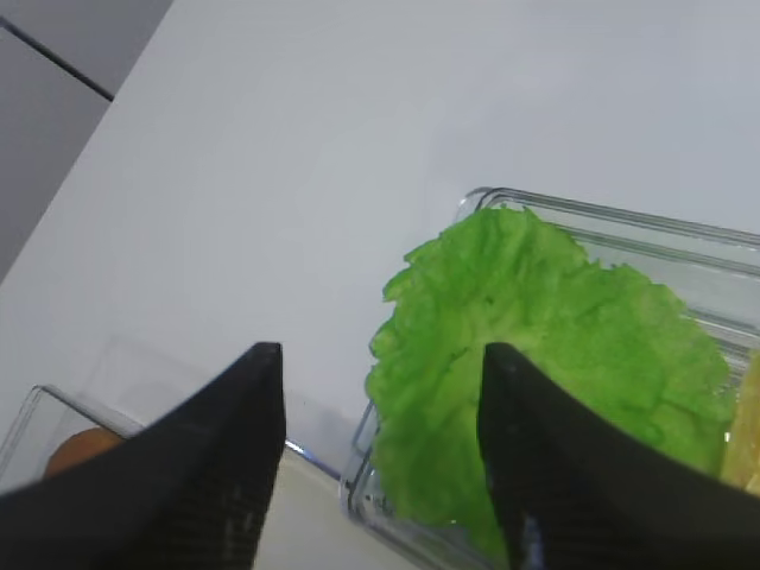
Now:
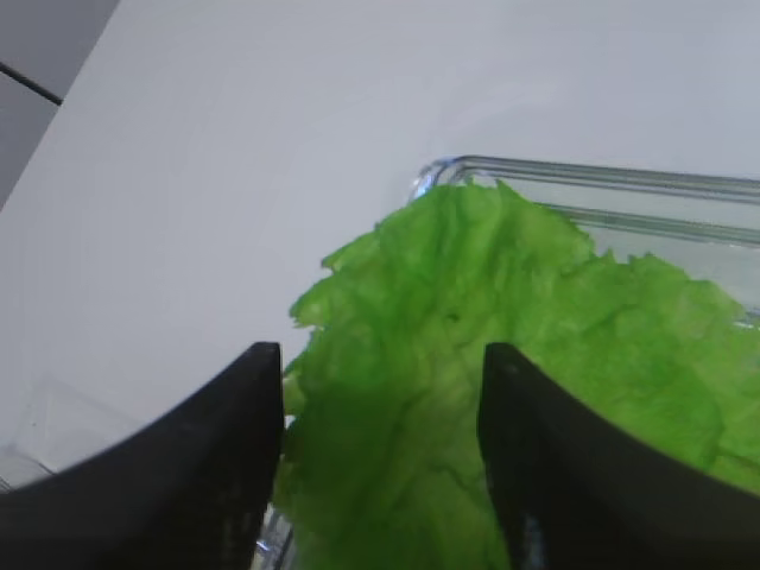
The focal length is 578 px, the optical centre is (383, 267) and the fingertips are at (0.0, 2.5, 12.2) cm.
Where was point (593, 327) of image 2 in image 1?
[583, 313]
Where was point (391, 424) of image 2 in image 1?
[444, 368]
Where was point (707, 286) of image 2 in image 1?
[662, 288]
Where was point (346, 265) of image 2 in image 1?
[418, 258]
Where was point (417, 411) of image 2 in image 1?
[460, 361]
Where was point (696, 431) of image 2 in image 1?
[648, 386]
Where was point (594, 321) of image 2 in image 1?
[584, 309]
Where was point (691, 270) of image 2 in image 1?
[653, 277]
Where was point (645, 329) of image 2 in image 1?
[618, 316]
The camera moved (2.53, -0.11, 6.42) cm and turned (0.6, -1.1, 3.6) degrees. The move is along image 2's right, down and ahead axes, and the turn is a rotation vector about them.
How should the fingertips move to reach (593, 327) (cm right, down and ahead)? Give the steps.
In image 1: (583, 313)
Lens distortion: small
With the camera's turn undone = (583, 313) rotated by (-0.6, 1.1, -3.6) degrees = (598, 306)
Disparity in y = 306 - 327 = -21 px
Pixels from centre = 306 - 267 = 39 px
Depth = (focal length * move down - pixels from centre * move ahead) / disparity = (578 * (-0.11) - 39 * 6.42) / (-21) = (-63.58 - 250.38) / (-21) = -313.96 / (-21) = 15.0 cm
Right of the camera = (x - centre x) * depth / focal length = (593 - 383) * 15.0 / 578 = 5.4 cm
Down from the camera = (y - centre y) * depth / focal length = (327 - 267) * 15.0 / 578 = 1.6 cm
Offset = (right, down, depth) - fingertips = (5.4, 1.6, 15.0) - (0.0, 2.5, 12.2) = (5.4, -0.9, 2.8) cm
Would closing now pinch that exact spot? no
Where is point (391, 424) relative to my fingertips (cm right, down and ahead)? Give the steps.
In image 1: (444, 368)
Lens distortion: small
With the camera's turn undone = (444, 368) rotated by (-0.6, 1.1, -3.6) degrees = (462, 370)
Disparity in x = 462 - 391 = 71 px
Pixels from centre = 462 - 383 = 79 px
Depth = (focal length * move right - pixels from centre * move ahead) / disparity = (578 * 2.53 - 79 * 6.42) / 71 = (1462.34 - 507.18) / 71 = 955.16 / 71 = 13.5 cm
Right of the camera = (x - centre x) * depth / focal length = (391 - 383) * 13.5 / 578 = 0.2 cm
Down from the camera = (y - centre y) * depth / focal length = (424 - 267) * 13.5 / 578 = 3.7 cm
Offset = (right, down, depth) - fingertips = (0.2, 3.7, 13.5) - (0.0, 2.5, 12.2) = (0.2, 1.2, 1.3) cm
Would closing now pinch that exact spot? maybe
